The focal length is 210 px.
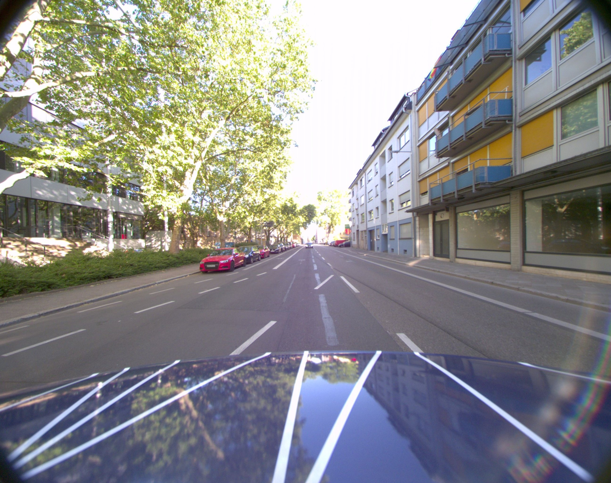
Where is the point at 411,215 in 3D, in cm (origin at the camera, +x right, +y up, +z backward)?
(886, 239, -1808)

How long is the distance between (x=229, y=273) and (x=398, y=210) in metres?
16.4

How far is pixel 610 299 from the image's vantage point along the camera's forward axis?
5435 mm

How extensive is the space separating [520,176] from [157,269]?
59.6ft

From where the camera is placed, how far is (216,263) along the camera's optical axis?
11.8m

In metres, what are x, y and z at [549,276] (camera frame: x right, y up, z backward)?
(8.86, -1.18, -7.82)

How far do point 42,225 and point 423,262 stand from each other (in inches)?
1220

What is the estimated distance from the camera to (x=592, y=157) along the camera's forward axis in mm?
5846

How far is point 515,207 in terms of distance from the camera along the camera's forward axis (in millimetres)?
8987

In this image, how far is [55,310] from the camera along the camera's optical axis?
5.97 meters

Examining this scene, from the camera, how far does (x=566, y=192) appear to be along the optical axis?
23.9ft

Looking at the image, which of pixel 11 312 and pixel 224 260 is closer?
pixel 11 312

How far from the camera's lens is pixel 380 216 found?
26131mm

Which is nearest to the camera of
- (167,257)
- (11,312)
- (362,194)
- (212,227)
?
(11,312)

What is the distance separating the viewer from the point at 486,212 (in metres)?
11.6

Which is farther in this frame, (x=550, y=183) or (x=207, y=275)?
(x=207, y=275)

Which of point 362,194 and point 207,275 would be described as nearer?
point 207,275

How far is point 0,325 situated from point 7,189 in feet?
14.7

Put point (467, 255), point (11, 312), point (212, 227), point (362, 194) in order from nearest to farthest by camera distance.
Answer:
point (11, 312) → point (467, 255) → point (362, 194) → point (212, 227)

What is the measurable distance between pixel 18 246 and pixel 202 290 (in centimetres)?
1342

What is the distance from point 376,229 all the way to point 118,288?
25970 mm

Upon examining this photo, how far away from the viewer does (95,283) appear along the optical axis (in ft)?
29.0

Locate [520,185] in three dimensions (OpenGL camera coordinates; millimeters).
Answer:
(8168, 2236, -8196)
